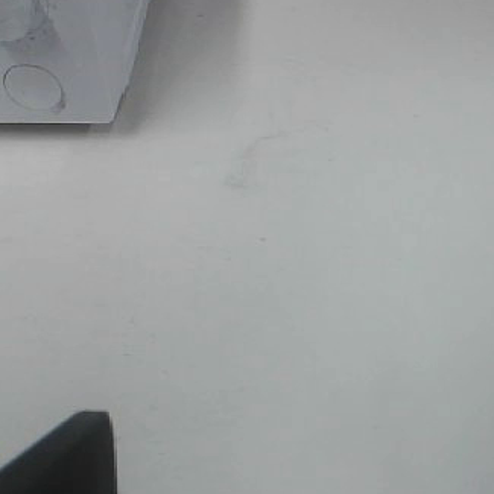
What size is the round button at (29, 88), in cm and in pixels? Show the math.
Real size ≈ 3.5 cm
Endpoints: (5, 88), (61, 88)
Size in the image = 61 - 5 = 56 px
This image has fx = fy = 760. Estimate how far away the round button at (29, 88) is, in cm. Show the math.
Depth = focal length · real size / size in the image = 760 · 3.5 / 56 = 47.5 cm
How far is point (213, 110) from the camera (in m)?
0.554
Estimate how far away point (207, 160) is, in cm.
52.0
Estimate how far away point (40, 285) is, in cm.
44.6
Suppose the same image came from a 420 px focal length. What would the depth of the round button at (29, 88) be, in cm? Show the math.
Depth = focal length · real size / size in the image = 420 · 3.5 / 56 = 26.2 cm
